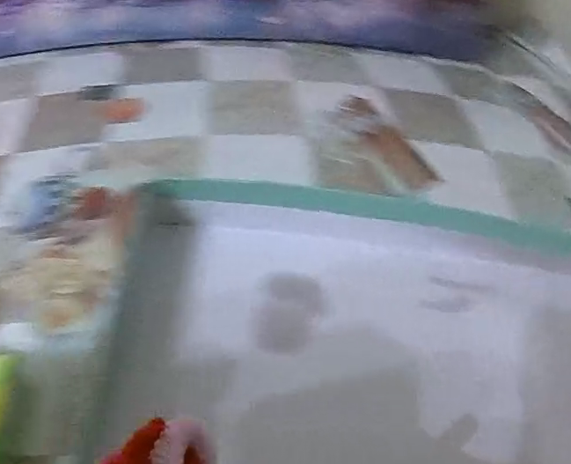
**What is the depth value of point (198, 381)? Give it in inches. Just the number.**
8.5

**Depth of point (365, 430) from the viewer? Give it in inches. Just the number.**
8.2

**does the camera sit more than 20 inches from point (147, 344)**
no

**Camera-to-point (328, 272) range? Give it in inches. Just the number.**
10.3

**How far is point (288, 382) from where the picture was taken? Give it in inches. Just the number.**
8.7

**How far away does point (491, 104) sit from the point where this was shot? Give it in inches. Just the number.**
16.0

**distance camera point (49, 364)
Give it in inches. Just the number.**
8.5

